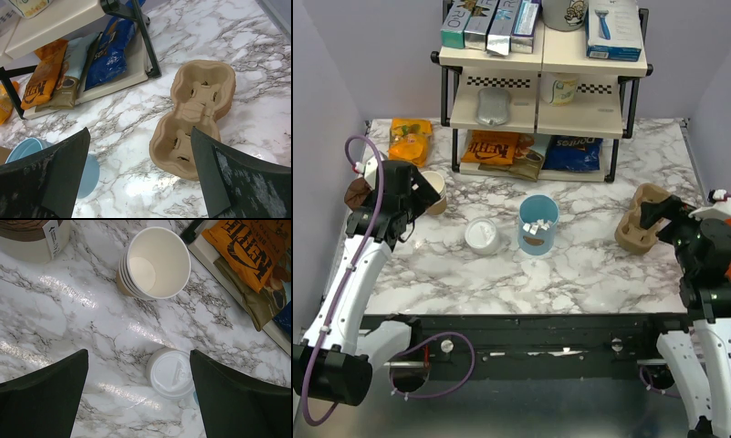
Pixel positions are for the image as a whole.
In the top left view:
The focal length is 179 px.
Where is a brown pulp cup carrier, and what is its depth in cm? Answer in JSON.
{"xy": [157, 145], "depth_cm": 30.4}
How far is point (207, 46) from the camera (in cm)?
44.7
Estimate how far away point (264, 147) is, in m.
0.312
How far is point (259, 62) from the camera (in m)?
0.378
